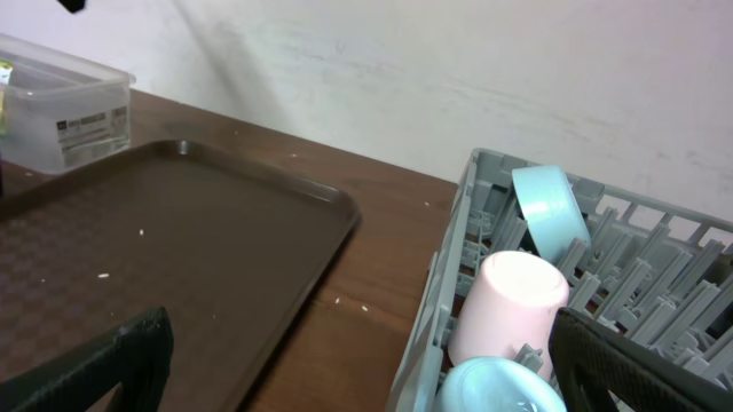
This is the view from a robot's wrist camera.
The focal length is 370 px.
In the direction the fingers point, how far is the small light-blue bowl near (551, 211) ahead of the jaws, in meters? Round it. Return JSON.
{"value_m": 0.26}
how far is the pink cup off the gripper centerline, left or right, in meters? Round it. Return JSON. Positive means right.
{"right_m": 0.10}
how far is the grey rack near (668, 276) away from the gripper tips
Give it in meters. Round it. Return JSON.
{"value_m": 0.40}
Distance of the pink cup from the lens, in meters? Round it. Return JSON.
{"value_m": 0.23}
